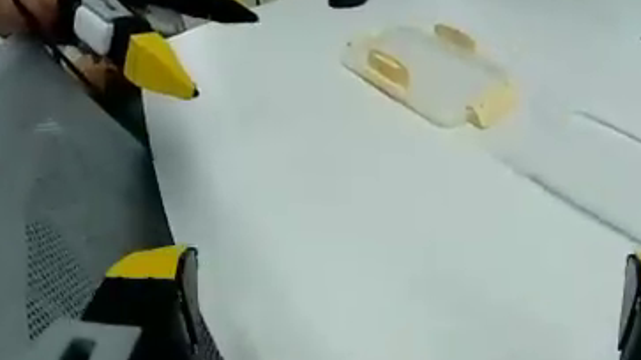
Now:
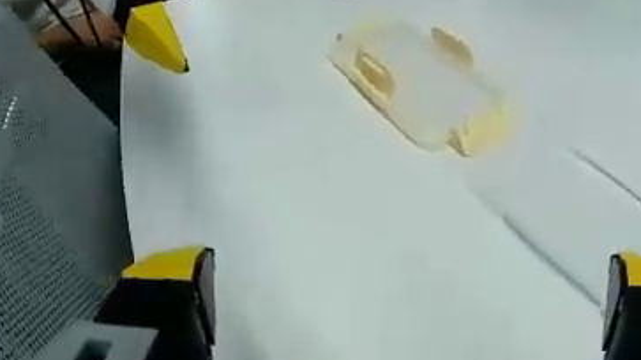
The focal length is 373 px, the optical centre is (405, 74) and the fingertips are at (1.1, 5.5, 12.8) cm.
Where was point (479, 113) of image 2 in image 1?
[490, 90]
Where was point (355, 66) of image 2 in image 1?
[369, 65]
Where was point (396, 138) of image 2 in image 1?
[416, 122]
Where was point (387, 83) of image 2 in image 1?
[403, 76]
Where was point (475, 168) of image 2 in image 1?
[493, 137]
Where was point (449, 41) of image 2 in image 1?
[453, 34]
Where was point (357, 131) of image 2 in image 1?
[376, 121]
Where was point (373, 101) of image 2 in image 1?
[390, 93]
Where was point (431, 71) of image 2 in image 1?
[440, 61]
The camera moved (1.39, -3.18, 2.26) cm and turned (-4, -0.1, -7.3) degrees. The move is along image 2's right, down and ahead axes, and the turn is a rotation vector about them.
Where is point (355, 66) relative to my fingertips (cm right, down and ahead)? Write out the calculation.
Match in image 1: (369, 65)
Lens distortion: small
Without the rotation = (369, 65) rotated by (4, 0.1, 7.3) degrees = (373, 34)
Parallax in y = 34 − 66 = -32 px
Pixels from centre = 34 − 74 = -40 px
Depth = (focal length × move down − pixels from centre × move ahead) / parallax = (373 × (-3.18) − (-40) × 2.26) / (-32) = (-1186.14 − (-90.4)) / (-32) = -1095.74 / (-32) = 34.2 cm
Right of the camera = (x − centre x) × depth / focal length = (355 − 405) × 34.2 / 373 = -4.6 cm
Down from the camera = (y − centre y) × depth / focal length = (66 − 74) × 34.2 / 373 = -0.7 cm
Offset = (right, down, depth) − fingertips = (-4.6, -0.7, 34.2) − (1.1, 5.5, 12.8) = (-5.7, -6.2, 21.4) cm
Would the fingertips close on that exact spot? no
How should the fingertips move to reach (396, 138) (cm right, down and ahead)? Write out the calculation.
Match in image 1: (416, 122)
Lens distortion: small
Without the rotation = (416, 122) rotated by (4, 0.1, 7.3) degrees = (412, 97)
Parallax in y = 97 − 138 = -41 px
Pixels from centre = 97 − 74 = 23 px
Depth = (focal length × move down − pixels from centre × move ahead) / parallax = (373 × (-3.18) − 23 × 2.26) / (-41) = (-1186.14 − 51.98) / (-41) = -1238.12 / (-41) = 30.2 cm
Right of the camera = (x − centre x) × depth / focal length = (396 − 405) × 30.2 / 373 = -0.7 cm
Down from the camera = (y − centre y) × depth / focal length = (138 − 74) × 30.2 / 373 = 5.2 cm
Offset = (right, down, depth) − fingertips = (-0.7, 5.2, 30.2) − (1.1, 5.5, 12.8) = (-1.8, -0.3, 17.4) cm
Would the fingertips close on that exact spot? no
